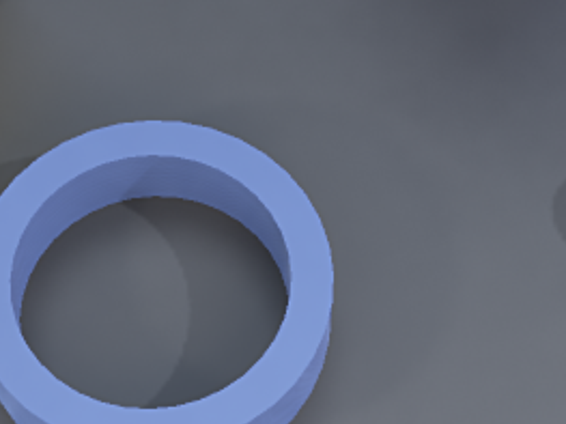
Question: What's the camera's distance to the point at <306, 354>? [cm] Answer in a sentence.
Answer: The point at <306, 354> appears at a camera distance of 50.5 cm.

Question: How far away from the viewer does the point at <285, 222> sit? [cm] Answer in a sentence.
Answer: In camera coordinates, the point at <285, 222> has a depth of 52.4 cm.

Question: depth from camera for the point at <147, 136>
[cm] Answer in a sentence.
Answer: The photo places the point at <147, 136> at a depth of 53.6 cm.

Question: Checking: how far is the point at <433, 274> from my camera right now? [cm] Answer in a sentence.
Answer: Measured from the camera, the point at <433, 274> is 54.4 cm away.

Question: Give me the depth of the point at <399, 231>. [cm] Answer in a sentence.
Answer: The point at <399, 231> appears at a camera distance of 55.0 cm.

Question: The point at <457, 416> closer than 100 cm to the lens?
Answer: Yes.

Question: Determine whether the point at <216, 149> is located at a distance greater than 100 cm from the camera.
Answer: No.

